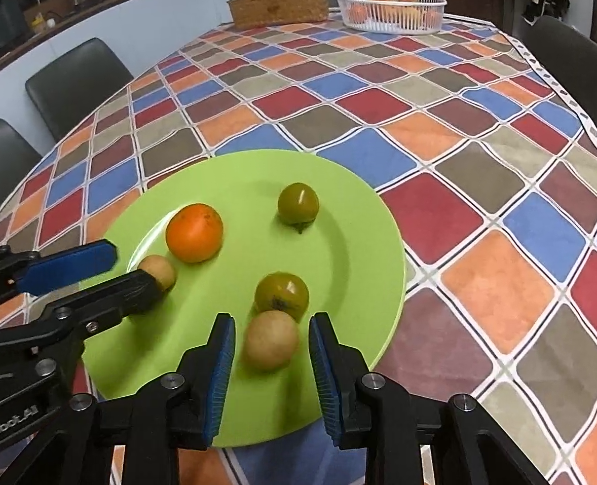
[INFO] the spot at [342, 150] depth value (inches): 10.9
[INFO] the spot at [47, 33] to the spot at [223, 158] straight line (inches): 43.3
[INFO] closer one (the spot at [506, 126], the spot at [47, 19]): spot at [506, 126]
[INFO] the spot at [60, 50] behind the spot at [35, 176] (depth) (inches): 13.1
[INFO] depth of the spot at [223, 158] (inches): 10.2
